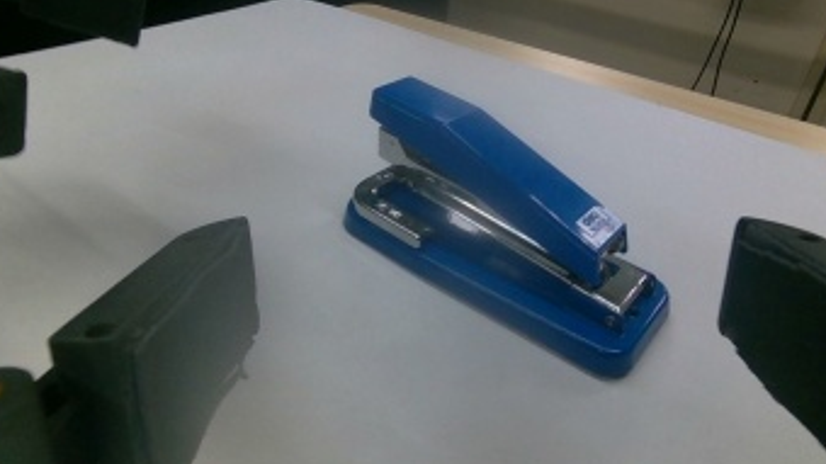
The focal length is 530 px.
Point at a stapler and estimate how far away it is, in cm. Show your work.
Position in the image: (472, 212)
Opposite edges: (379, 151), (664, 314)
Span in the image = √((664 - 379)² + (314 - 151)²) = 328 px
Actual span ≈ 12.9 cm
Depth = focal length · actual span / span in the image = 530 · 12.9 / 328 = 20.8 cm
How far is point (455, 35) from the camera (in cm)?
52.8
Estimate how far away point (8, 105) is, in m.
0.117
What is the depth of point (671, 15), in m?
1.289
